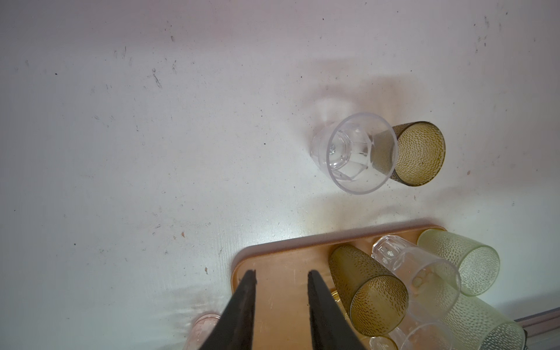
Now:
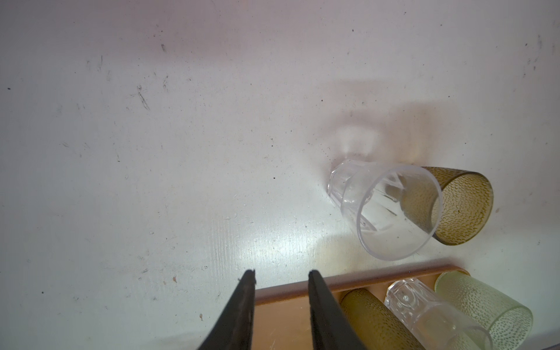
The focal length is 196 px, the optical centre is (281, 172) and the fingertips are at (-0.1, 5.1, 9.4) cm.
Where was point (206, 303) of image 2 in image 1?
[210, 257]
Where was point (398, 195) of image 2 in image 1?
[368, 150]
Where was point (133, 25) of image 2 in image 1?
[149, 22]
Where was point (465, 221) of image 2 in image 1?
[427, 169]
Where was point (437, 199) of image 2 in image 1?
[394, 145]
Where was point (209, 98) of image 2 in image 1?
[208, 77]
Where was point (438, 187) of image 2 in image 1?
[394, 135]
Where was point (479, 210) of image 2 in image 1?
[436, 157]
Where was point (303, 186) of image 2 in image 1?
[290, 151]
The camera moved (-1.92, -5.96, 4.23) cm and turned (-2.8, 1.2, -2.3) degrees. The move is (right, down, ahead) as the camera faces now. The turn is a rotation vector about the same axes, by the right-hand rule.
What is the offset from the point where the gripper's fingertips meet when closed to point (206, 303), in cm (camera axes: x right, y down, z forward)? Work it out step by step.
Same point in image 1: (210, 257)
Lens distortion: small
Corrected for the turn = (210, 257) rotated by (2.8, -1.2, 2.3) degrees = (204, 244)
Shift in y = 244 - 303 = -59 px
Pixels from centre = 244 - 172 = 72 px
Depth = (focal length × move down - pixels from centre × move ahead) / shift = (196 × (-5.96) - 72 × 4.23) / (-59) = (-1168.16 - 304.56) / (-59) = -1472.72 / (-59) = 25.0 cm
Right of the camera ≈ -9.6 cm
Down from the camera ≈ 15.6 cm
Offset = (right, down, depth) - fingertips = (-9.6, 15.6, 25.0) - (-0.1, 5.1, 9.4) = (-9.5, 10.5, 15.6) cm
If I closed now, would that point be between the fingertips? no
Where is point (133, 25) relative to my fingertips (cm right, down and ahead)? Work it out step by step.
Same point in image 1: (149, 22)
Lens distortion: small, but non-square pixels can throw off triangulation
Depth ≈ 18.3 cm
Right of the camera ≈ -13.8 cm
Down from the camera ≈ -12.8 cm
Offset = (right, down, depth) - fingertips = (-13.8, -12.8, 18.3) - (-0.1, 5.1, 9.4) = (-13.7, -17.9, 8.9) cm
If I closed now, would that point be between the fingertips? no
